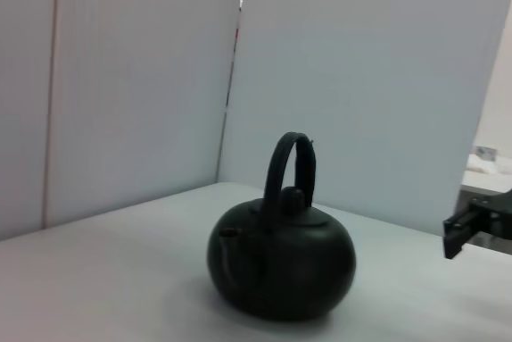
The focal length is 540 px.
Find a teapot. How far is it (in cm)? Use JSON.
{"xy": [281, 256], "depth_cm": 43.1}
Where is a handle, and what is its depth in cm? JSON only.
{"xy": [305, 178], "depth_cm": 49.9}
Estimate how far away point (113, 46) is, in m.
0.62
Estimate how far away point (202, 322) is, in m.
0.44
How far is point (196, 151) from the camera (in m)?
0.86
